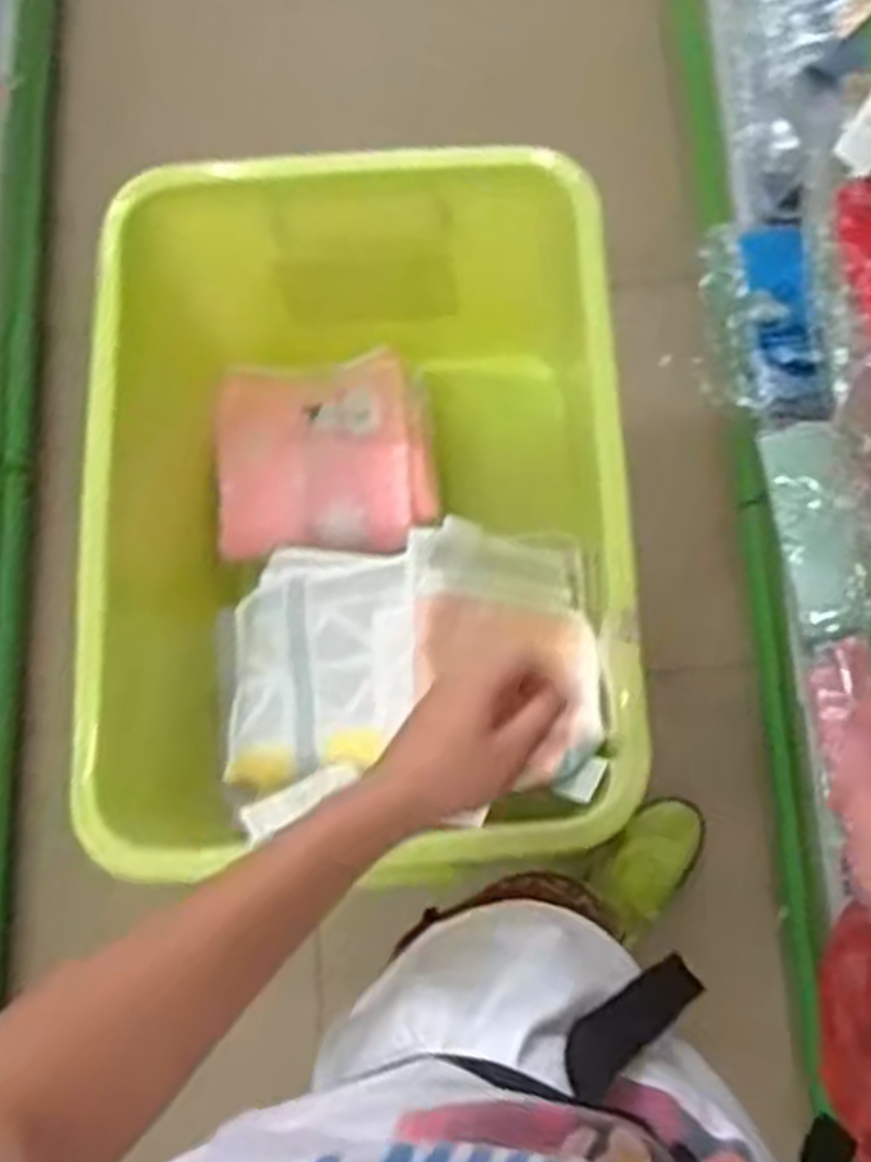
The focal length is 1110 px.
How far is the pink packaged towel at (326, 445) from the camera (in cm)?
107.5
